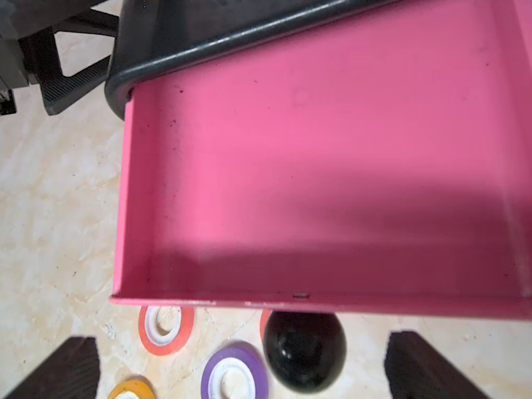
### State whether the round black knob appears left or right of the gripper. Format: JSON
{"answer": "right"}

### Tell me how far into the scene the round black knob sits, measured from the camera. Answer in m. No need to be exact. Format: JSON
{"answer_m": 0.13}

